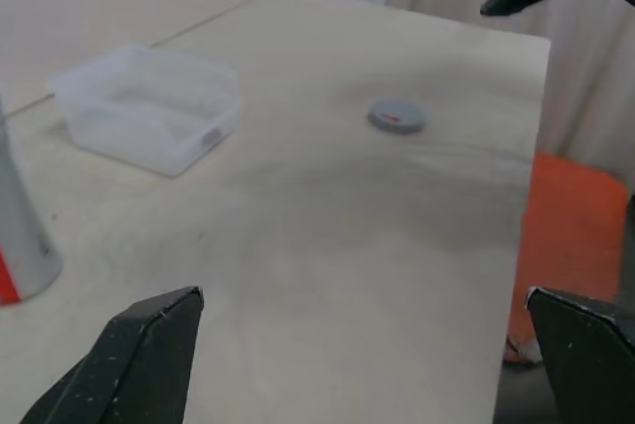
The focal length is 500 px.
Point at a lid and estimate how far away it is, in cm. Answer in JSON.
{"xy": [397, 115], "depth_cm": 44.1}
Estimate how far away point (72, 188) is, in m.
0.32
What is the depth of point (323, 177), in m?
0.36
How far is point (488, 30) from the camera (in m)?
0.68
